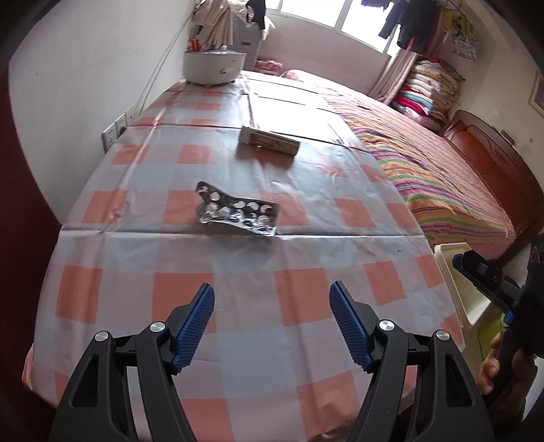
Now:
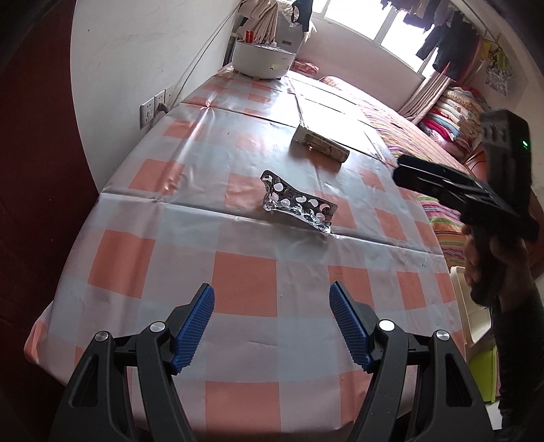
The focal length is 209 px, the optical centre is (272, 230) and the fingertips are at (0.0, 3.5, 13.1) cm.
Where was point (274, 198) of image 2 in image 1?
[213, 208]
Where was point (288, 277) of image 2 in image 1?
[227, 290]
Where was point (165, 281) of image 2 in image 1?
[112, 306]
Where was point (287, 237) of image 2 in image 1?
[227, 247]
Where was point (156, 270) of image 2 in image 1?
[105, 297]
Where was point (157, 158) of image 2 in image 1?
[104, 189]
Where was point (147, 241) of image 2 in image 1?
[96, 271]
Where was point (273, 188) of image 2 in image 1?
[209, 198]
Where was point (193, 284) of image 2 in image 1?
[137, 306]
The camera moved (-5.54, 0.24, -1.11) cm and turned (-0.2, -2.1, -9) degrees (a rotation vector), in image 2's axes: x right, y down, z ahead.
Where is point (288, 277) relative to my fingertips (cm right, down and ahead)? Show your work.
Same point in image 1: (227, 290)
Lens distortion: small
Without the rotation = (227, 290) rotated by (0.2, 2.1, 9) degrees = (226, 282)
Disparity in x = 226 - 288 = -62 px
Pixels from centre = 226 - 272 = -46 px
Depth = (focal length × move right - pixels from centre × move ahead) / disparity = (209 × (-5.54) - (-46) × (-1.11)) / (-62) = (-1157.86 - 51.06) / (-62) = -1208.92 / (-62) = 19.5 cm
Right of the camera = (x - centre x) × depth / focal length = (288 - 272) × 19.5 / 209 = 1.5 cm
Down from the camera = (y - centre y) × depth / focal length = (277 - 230) × 19.5 / 209 = 4.4 cm
Offset = (right, down, depth) - fingertips = (1.5, 4.4, 19.5) - (0.0, 3.5, 13.1) = (1.5, 0.9, 6.4) cm
Between the fingers? no
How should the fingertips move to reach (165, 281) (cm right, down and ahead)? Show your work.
Same point in image 1: (112, 306)
Lens distortion: too large to triangulate
Estimated depth ≈ 15.1 cm
Right of the camera ≈ -8.7 cm
Down from the camera ≈ 4.1 cm
Offset = (right, down, depth) - fingertips = (-8.7, 4.1, 15.1) - (0.0, 3.5, 13.1) = (-8.7, 0.6, 2.0) cm
Between the fingers? no
